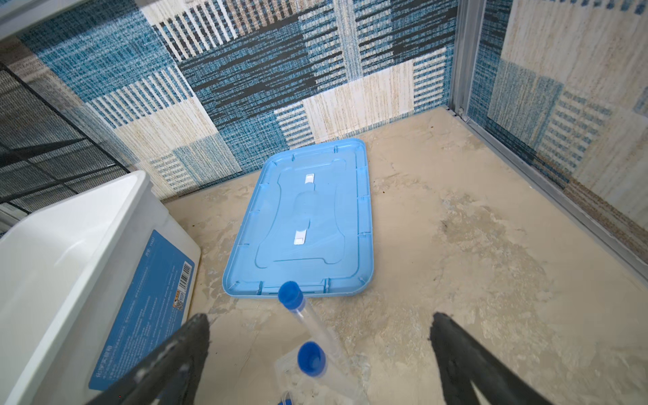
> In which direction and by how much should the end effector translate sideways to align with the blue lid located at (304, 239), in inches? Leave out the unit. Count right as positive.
-0.9
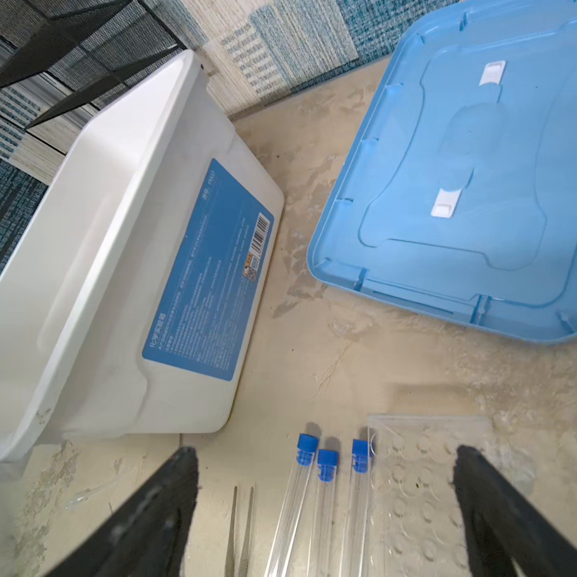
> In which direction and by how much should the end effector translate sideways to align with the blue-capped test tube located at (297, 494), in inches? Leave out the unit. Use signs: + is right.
-0.8
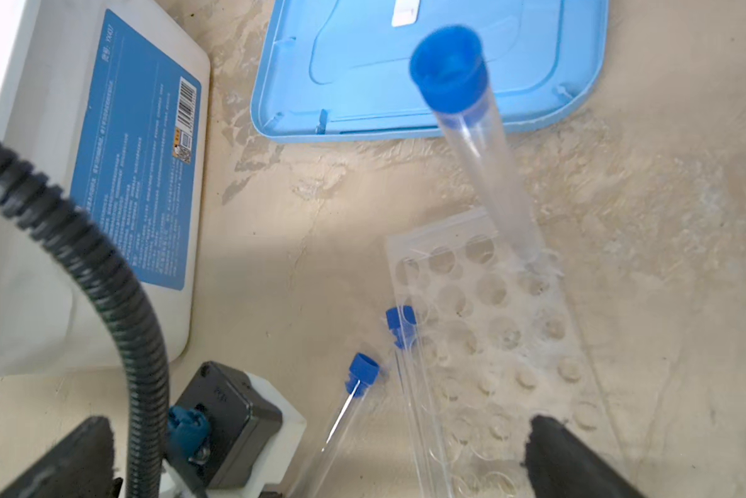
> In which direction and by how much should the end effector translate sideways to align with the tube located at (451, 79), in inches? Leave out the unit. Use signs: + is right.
+1.2
